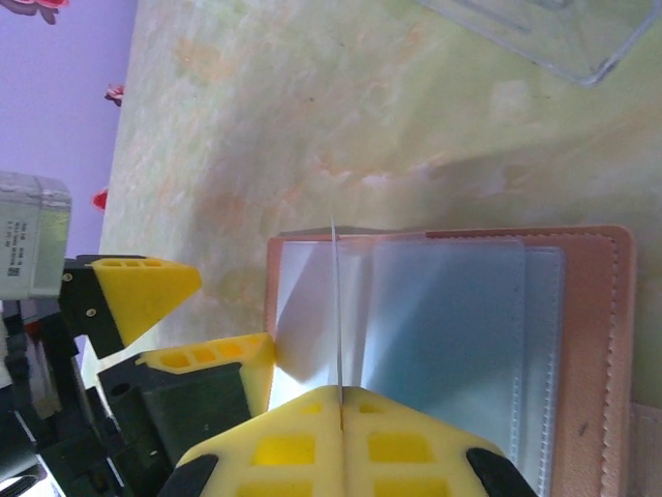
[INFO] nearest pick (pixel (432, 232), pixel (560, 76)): pixel (560, 76)
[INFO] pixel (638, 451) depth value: 0.091 m
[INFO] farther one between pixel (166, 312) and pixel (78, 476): pixel (166, 312)
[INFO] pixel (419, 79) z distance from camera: 0.156 m
